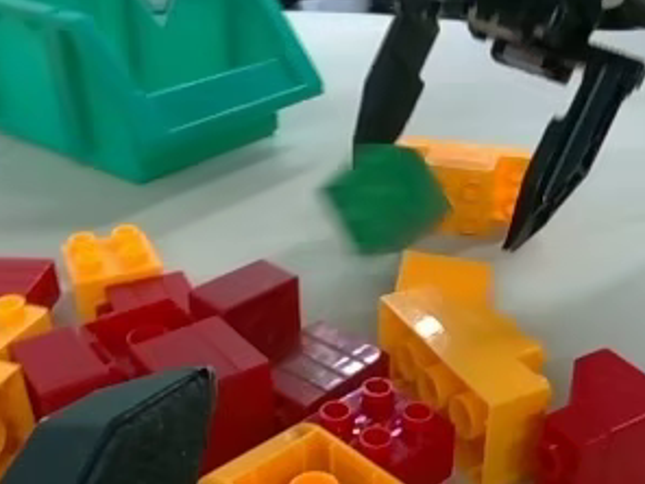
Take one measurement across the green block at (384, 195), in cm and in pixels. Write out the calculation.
Real size ≈ 3.9 cm
Edges: (342, 221), (428, 170)
Apparent size = √((428 - 342)² + (221 - 170)²) = 100 px
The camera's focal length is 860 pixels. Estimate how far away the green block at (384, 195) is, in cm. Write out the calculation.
Distance = focal length · real size / apparent size = 860 · 3.9 / 100 = 33.5 cm
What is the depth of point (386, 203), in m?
0.33
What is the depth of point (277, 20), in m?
0.49
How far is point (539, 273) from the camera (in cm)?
35.3
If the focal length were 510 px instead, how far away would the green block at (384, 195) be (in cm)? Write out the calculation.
Distance = focal length · real size / apparent size = 510 · 3.9 / 100 = 19.9 cm
